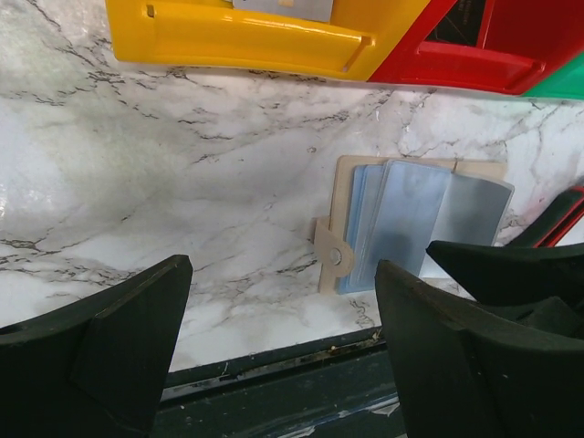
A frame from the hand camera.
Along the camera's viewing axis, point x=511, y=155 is 301 millimeters out.
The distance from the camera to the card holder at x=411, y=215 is 261 millimeters.
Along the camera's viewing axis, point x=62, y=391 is 69 millimeters out.
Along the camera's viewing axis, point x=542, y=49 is 213 millimeters out.
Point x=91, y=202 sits 182 millimeters from the camera.
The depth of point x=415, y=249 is 275 millimeters.
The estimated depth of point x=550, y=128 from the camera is 309 millimeters.
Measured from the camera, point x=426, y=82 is 200 millimeters away.
